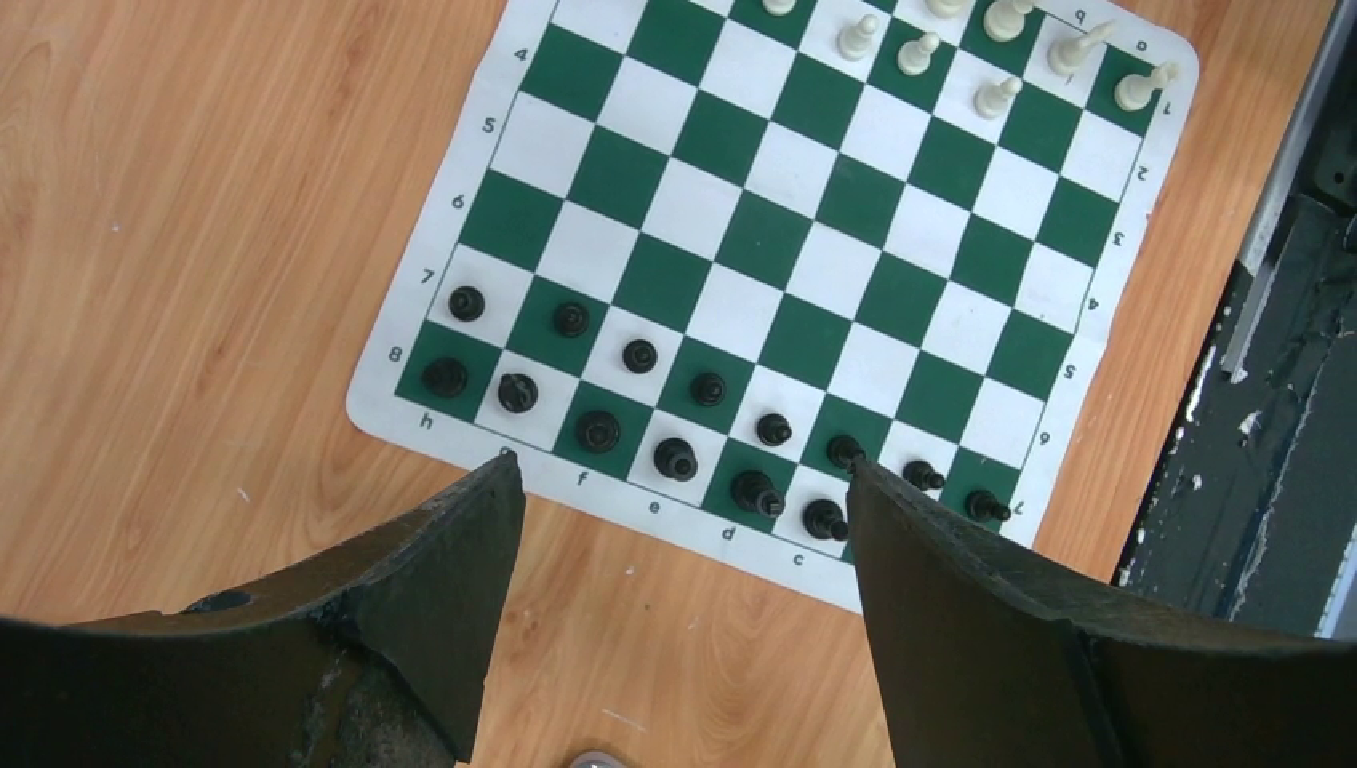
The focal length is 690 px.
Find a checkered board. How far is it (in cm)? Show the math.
Location: (860, 248)
Edges: (461, 116), (1101, 351)
Apparent span = √((1101 − 461)² + (351 − 116)²) = 682 px
Actual span ≈ 33.4 cm
Distance = focal length × actual span ÷ apparent span = 690 × 33.4 ÷ 682 = 33.8 cm
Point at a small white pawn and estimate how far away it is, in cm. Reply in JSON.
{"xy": [1138, 87], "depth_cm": 34.9}
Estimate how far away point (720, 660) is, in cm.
33.3
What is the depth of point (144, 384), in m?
0.297
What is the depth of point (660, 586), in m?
0.328
